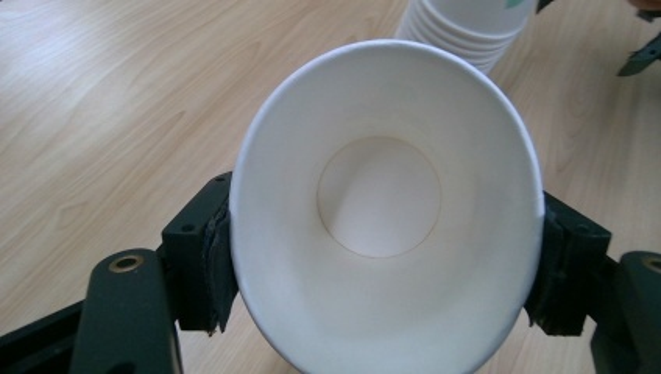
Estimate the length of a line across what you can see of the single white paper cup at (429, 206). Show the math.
Physical size ~ 7.3 cm
Edges: (229, 206), (543, 206)
Apparent size = 543 - 229 = 314 px
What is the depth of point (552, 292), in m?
0.070
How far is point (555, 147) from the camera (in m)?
0.305
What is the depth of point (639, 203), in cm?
29.1
